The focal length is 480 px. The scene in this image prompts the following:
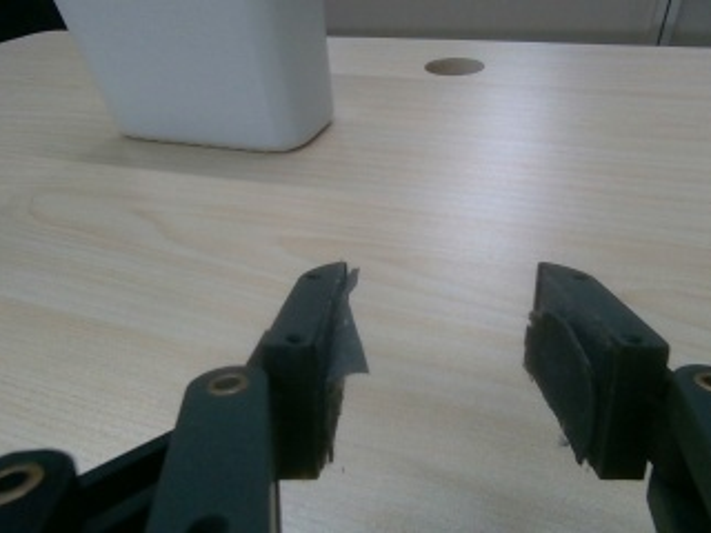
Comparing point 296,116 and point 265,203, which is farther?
point 296,116

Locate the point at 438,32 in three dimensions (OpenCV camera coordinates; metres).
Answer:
(0.275, -0.769, 1.561)

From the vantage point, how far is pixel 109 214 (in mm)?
266

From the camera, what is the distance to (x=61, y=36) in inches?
22.96

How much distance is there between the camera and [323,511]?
0.132 meters

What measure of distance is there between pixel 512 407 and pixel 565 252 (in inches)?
3.24

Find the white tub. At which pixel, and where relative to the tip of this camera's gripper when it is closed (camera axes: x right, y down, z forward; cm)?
(205, 67), offset (-10.2, -11.7, 16.5)

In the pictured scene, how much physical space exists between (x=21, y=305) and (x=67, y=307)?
0.072 feet

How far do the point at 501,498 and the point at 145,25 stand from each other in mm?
287

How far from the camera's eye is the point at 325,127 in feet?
1.045

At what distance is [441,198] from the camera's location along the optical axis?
240 millimetres

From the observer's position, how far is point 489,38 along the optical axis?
1516 mm

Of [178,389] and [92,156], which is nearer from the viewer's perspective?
[178,389]

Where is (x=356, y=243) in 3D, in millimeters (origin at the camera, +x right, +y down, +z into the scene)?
(1, -11, 221)

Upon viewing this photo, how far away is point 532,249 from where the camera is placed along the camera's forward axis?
7.96 inches

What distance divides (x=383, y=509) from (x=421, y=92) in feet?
0.972

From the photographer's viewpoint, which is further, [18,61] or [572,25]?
[572,25]

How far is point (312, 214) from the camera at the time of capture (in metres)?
0.244
